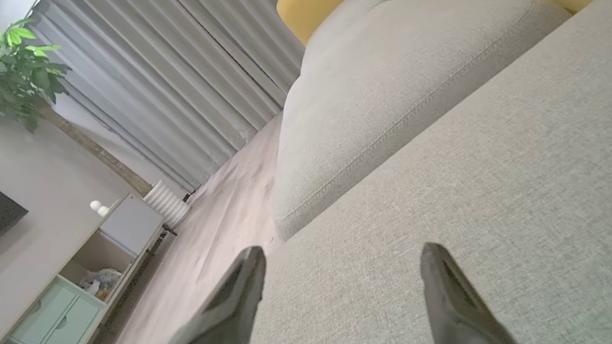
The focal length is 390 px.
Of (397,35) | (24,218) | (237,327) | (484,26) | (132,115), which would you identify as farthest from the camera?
(132,115)

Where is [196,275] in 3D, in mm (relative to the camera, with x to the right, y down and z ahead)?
(-575, 546, 2030)

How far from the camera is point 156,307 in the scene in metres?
2.128

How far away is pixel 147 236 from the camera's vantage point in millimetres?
2942

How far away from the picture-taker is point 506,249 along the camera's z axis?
0.640 ft

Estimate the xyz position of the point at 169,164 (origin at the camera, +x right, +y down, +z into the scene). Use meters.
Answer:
(-1.408, -0.060, 4.171)

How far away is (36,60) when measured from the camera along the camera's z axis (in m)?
3.150

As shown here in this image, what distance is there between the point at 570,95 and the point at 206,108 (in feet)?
12.699

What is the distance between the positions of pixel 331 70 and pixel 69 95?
3732mm

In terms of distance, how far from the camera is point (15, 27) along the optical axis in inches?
125.28

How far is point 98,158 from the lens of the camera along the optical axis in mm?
3400

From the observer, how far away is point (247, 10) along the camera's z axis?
11.718ft

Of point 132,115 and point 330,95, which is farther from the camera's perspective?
point 132,115

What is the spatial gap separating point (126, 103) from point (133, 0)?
0.920 metres

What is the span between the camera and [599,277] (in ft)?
0.492

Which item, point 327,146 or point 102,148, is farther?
point 102,148

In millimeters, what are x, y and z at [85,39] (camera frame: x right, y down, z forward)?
(-1966, -1170, 3772)

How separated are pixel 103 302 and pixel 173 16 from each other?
250.0 cm

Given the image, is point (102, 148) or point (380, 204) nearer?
point (380, 204)

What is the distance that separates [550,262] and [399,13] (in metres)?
0.960

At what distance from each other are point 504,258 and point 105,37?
4.206m

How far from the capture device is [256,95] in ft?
12.606

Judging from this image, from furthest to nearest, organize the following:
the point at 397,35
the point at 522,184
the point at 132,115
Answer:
the point at 132,115, the point at 397,35, the point at 522,184
